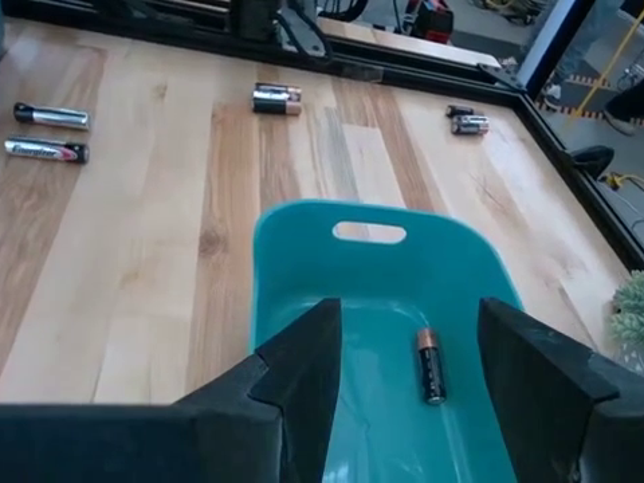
**Before approaching the battery at pixel (x=22, y=146), how far must I move horizontally and vertically to be lined up?
(A) 25.7 centimetres right; 1.2 centimetres up
(B) 25.7 centimetres left; 1.2 centimetres up**
(B)

**How much further along its pointing direction must the tool tip go to reach the level of the battery at pixel (x=22, y=146)?
(A) 67.2 centimetres
(B) 38.1 centimetres
(C) 21.6 centimetres
(D) 12.3 centimetres**
(C)

**From the wrist camera view, how far is the teal tray at pixel (x=409, y=283) from the fingertips?
(A) 12.4 centimetres
(B) 19.4 centimetres
(C) 30.4 centimetres**
(B)

